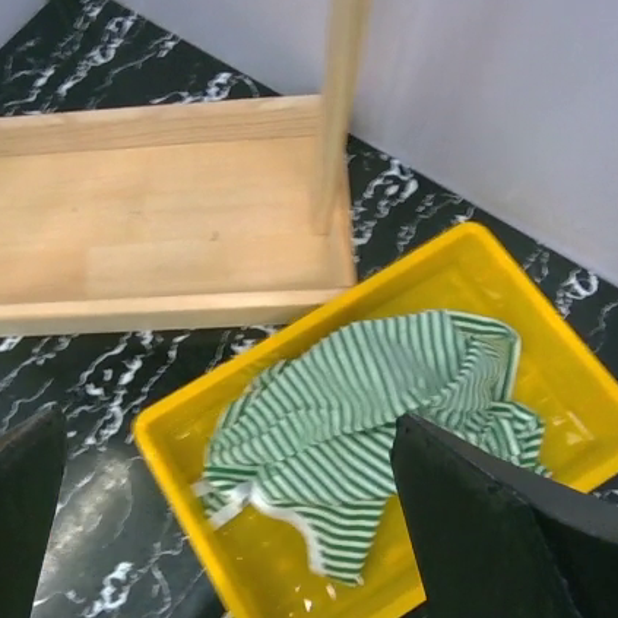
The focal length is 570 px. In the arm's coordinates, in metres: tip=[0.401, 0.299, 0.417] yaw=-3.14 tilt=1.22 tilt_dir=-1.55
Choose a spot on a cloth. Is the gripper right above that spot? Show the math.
Cloth: at (301, 446)
Going straight down, the gripper lands at: (259, 520)
Error right in the picture ≈ 0.038 m
Error up in the picture ≈ 0.055 m
Picture right, in the arm's axes = (cos(yaw), sin(yaw)) = (cos(-3.14), sin(-3.14)) = (-1.000, -0.002)
Picture up, in the arm's axes = (-sin(yaw), cos(yaw)) = (0.002, -1.000)
Move = error right × picture right + error up × picture up = 0.038 × (-1.000, -0.002) + 0.055 × (0.002, -1.000) = (-0.038, -0.055) m
Goal = tip + move = (0.401, 0.299) + (-0.038, -0.055) = (0.363, 0.244) m
Length of the move = √((-0.038)² + (-0.055)²) = 0.067 m
Lined up (within 0.02 m)? 0.067 ≥ 0.02, so no
